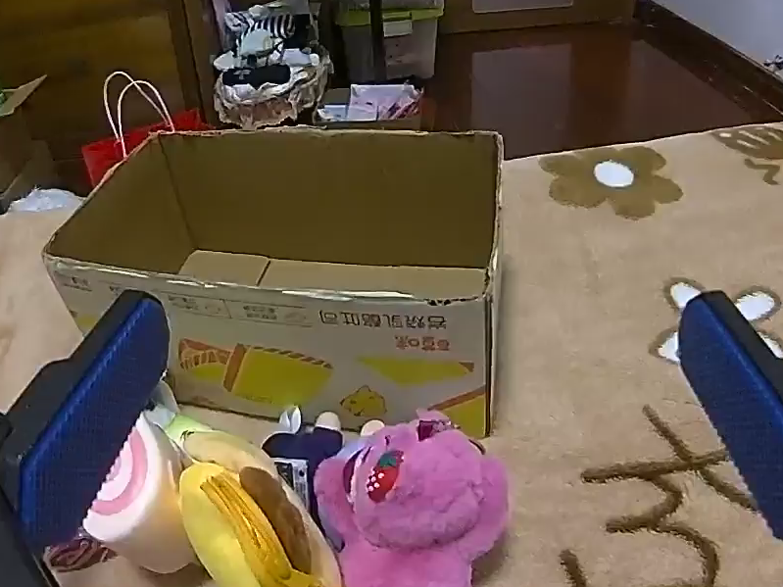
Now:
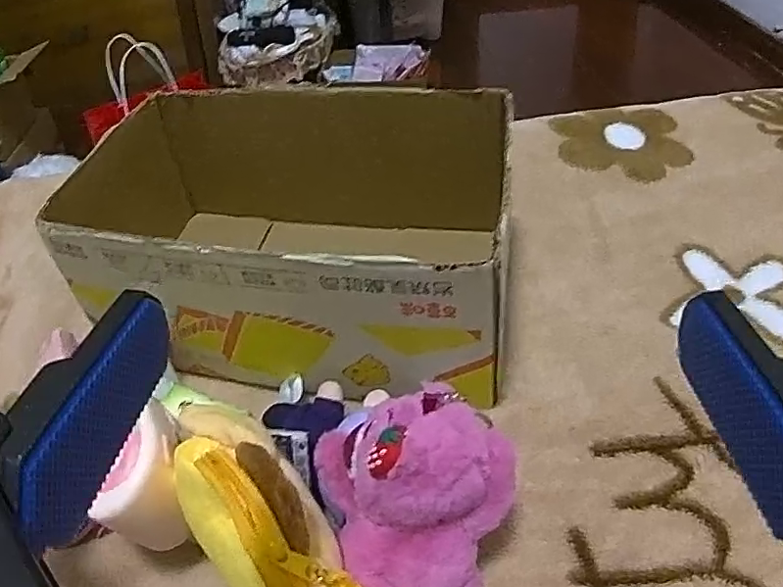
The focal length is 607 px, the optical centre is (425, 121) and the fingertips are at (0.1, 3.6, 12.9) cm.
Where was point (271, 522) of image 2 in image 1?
[275, 542]
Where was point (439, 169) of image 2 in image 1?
[432, 207]
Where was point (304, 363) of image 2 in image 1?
[303, 394]
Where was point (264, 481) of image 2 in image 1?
[267, 503]
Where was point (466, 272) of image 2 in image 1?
[460, 307]
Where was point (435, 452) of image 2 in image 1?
[431, 475]
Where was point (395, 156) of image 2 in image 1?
[390, 197]
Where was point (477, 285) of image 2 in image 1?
[470, 319]
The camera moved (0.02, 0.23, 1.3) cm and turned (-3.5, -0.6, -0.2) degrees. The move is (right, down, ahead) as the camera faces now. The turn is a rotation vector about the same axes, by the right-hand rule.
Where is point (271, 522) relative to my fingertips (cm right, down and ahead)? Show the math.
In image 1: (275, 542)
Lens distortion: too large to triangulate
Depth by eye ≈ 15.7 cm
Right of the camera ≈ -4.9 cm
Down from the camera ≈ 12.7 cm
From the fingertips = (right, down, depth) - fingertips = (-4.9, 12.7, 15.7) - (0.1, 3.6, 12.9) = (-5.0, 9.1, 2.8) cm
Between the fingers? no
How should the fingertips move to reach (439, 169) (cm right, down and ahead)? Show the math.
In image 1: (432, 207)
Lens distortion: small
Corrected for the turn = (432, 207) rotated by (3.5, 0.6, 0.2) degrees = (438, 170)
Disparity in x = 438 - 439 = -1 px, too small to triangulate
Depth by eye ≈ 37.8 cm
Right of the camera = (x - centre x) × depth / focal length = (439 - 425) × 37.8 / 607 = 0.9 cm
Down from the camera = (y - centre y) × depth / focal length = (169 - 121) × 37.8 / 607 = 3.0 cm
From the fingertips = (right, down, depth) - fingertips = (0.9, 3.0, 37.8) - (0.1, 3.6, 12.9) = (0.8, -0.6, 24.9) cm
Between the fingers? no
